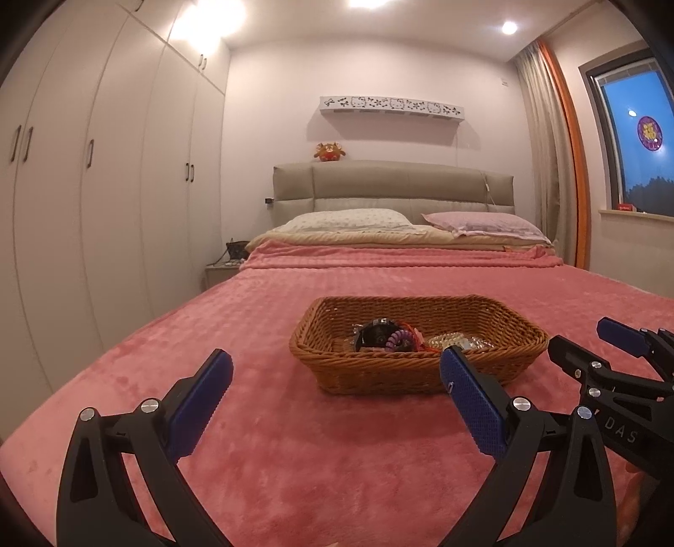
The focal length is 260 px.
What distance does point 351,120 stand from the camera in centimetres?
177.4

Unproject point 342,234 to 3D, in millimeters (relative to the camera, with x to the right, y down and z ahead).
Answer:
(28, -209, 1214)

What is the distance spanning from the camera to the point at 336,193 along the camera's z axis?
5.640 feet

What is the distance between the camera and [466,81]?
5.337 feet

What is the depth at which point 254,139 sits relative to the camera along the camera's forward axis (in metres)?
1.82

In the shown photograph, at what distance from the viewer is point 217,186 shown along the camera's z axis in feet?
6.05

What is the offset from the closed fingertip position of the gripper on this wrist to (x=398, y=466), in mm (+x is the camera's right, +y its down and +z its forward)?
(48, 110, 28)

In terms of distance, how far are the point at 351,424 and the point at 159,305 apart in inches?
54.89

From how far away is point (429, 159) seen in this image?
181.7 cm

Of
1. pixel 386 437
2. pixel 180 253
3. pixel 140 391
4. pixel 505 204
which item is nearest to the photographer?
pixel 386 437

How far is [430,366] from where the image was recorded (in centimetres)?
20.9

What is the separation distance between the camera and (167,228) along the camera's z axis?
127.0 cm

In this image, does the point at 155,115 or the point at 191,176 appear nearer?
the point at 155,115

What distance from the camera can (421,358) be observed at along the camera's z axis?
0.699 ft

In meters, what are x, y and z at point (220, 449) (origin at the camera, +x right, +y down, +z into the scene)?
(-0.099, 0.145, 0.169)

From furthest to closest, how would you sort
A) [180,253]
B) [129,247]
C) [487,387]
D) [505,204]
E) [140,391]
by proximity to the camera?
1. [505,204]
2. [180,253]
3. [129,247]
4. [140,391]
5. [487,387]

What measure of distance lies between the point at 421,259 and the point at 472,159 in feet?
4.68

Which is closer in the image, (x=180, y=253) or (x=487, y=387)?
(x=487, y=387)

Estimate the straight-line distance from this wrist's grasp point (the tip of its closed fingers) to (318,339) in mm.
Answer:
184

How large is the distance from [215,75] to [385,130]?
1.50m

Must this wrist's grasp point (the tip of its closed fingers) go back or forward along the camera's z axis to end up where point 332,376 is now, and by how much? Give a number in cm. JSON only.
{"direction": "forward", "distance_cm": 10.8}

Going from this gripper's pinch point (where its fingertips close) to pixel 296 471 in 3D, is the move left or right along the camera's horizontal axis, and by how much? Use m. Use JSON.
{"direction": "left", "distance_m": 0.031}

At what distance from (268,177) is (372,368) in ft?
6.45

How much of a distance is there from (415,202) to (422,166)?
0.31 m

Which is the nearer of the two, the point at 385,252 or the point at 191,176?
the point at 385,252

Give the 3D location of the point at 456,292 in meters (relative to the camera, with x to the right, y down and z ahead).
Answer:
(0.306, 0.035, 0.615)

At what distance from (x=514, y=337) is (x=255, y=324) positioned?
16.31 inches
